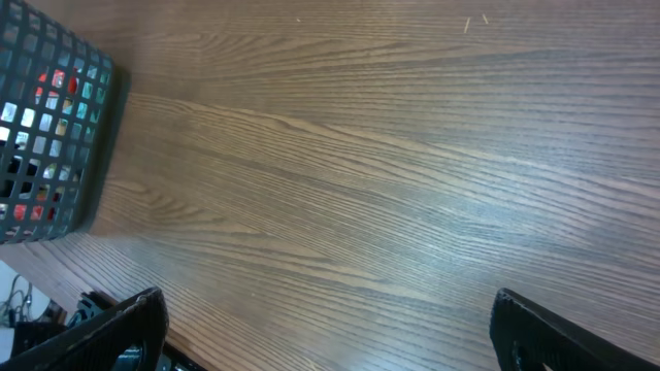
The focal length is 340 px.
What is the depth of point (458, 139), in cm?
36.9
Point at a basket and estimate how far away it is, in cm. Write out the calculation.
Location: (60, 82)
Edge pixels: (60, 26), (60, 236)
Size in the image = 236 - 26 = 210 px
Actual size: about 34.6 cm
Depth = focal length * actual size / size in the image = 340 * 34.6 / 210 = 56.0 cm
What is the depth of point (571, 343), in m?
0.064
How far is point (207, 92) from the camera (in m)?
0.550
